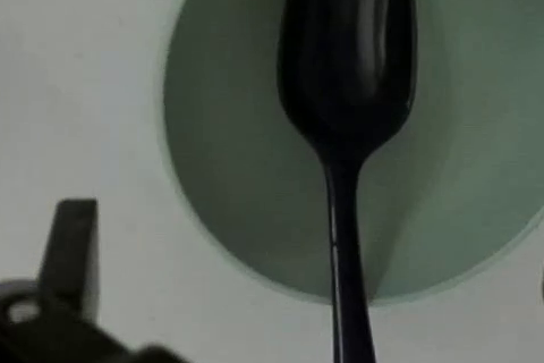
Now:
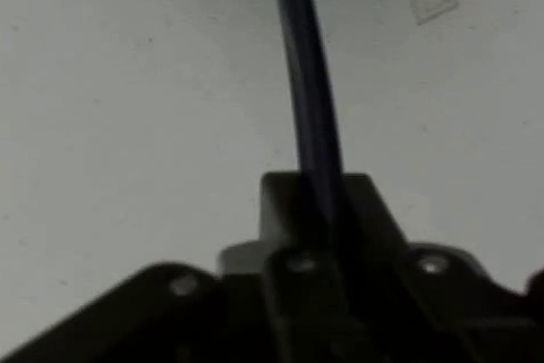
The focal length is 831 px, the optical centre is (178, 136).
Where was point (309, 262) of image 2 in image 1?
on the gripper
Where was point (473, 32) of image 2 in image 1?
[503, 268]
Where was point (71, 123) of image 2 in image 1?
[211, 359]
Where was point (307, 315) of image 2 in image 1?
on the gripper
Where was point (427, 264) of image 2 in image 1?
on the gripper
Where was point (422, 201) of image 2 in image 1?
out of view
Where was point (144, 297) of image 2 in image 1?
on the gripper
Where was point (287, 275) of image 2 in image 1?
on the gripper
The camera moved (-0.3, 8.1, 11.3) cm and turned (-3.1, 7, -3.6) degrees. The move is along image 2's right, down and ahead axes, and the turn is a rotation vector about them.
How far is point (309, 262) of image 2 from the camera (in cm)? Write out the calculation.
In image 1: it moves with the camera, so can't triangulate
Depth by eye ~ 12.8 cm
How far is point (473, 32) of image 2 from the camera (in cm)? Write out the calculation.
In image 1: (503, 268)
Lens distortion: small
With the camera's turn undone = (503, 268) rotated by (3.1, -7, 3.6) degrees = (382, 234)
Disparity in y = 234 - 32 = 202 px
Pixels from centre = 234 - 136 = 98 px
Depth = (focal length * move down - pixels from centre * move ahead) / disparity = (831 * 8.1 - 98 * 11.3) / 202 = (6731.1 - 1107.4) / 202 = 5623.7 / 202 = 27.8 cm
